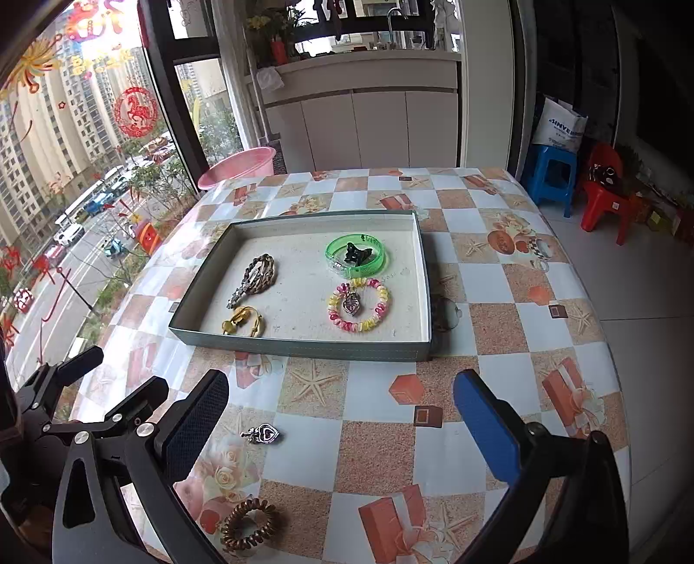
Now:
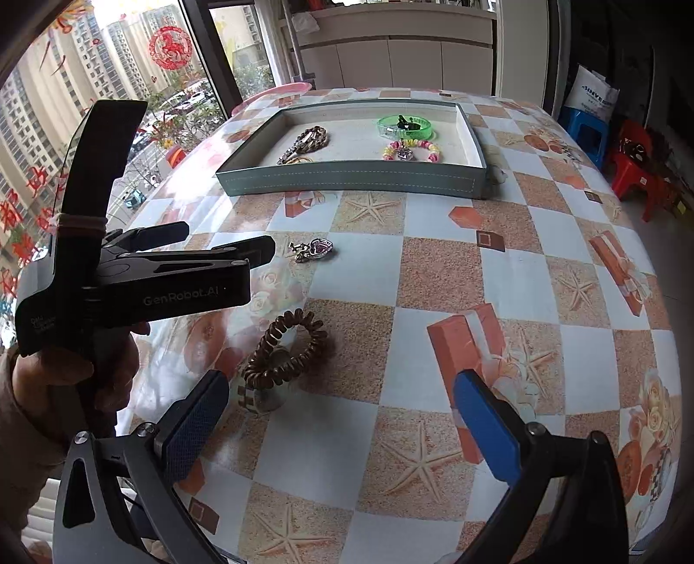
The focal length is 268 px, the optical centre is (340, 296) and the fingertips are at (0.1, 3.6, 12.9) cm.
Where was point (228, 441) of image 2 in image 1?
out of view
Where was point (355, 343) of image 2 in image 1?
[301, 519]
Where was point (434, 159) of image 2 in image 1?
[380, 317]
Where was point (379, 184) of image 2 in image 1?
[322, 352]
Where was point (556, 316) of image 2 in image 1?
[483, 484]
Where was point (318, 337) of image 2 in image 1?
[272, 518]
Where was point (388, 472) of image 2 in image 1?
out of view
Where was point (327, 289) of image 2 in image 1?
[277, 472]
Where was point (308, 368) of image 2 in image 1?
[268, 535]
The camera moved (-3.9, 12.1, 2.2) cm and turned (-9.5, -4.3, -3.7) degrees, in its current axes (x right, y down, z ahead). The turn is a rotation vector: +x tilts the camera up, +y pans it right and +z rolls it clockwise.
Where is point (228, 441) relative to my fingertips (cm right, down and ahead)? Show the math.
Same point in image 1: out of view, so can't triangulate
Depth: about 14.5 cm
Right of the camera: about -7.3 cm
Down from the camera: about 9.4 cm
From the fingertips = (right, down, depth) - fingertips = (-7.3, 9.4, 14.5) - (0.1, 3.6, 12.9) = (-7.4, 5.8, 1.6) cm
If I closed now, would that point be between the fingertips? no
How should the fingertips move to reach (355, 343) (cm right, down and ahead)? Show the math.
Same point in image 1: (301, 519)
Lens distortion: too large to triangulate
Depth: about 16.9 cm
Right of the camera = (x - centre x) * depth / focal length = (355 - 340) * 16.9 / 268 = 0.9 cm
Down from the camera = (y - centre y) * depth / focal length = (343 - 296) * 16.9 / 268 = 3.0 cm
From the fingertips = (right, down, depth) - fingertips = (0.9, 3.0, 16.9) - (0.1, 3.6, 12.9) = (0.8, -0.6, 4.0) cm
If I closed now, would that point be between the fingertips? no
